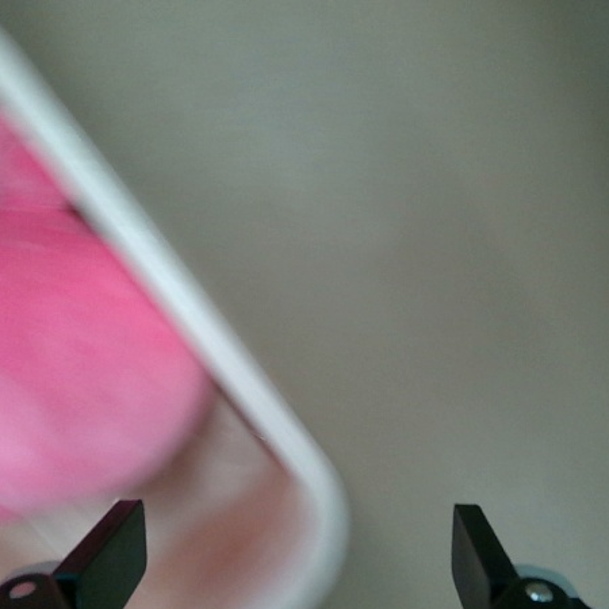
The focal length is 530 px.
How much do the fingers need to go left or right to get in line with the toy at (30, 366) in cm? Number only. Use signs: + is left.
+14
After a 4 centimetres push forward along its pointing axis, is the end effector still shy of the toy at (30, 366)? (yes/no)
yes
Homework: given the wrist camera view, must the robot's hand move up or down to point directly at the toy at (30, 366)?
up
